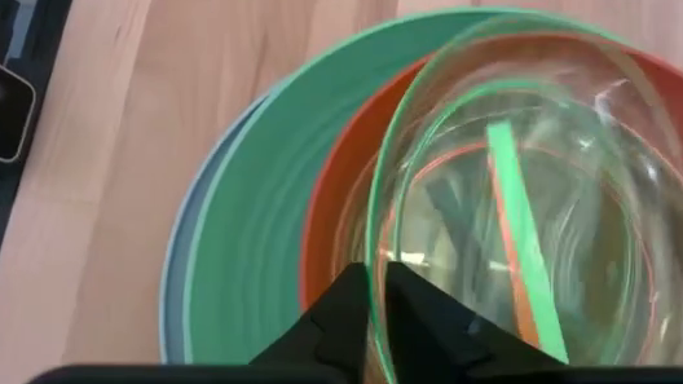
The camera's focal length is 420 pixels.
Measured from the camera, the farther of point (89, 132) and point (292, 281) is point (89, 132).
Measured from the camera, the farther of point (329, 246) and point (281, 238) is point (281, 238).
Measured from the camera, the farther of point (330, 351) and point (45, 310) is point (45, 310).
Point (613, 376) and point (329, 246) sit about 5 inches from each other.
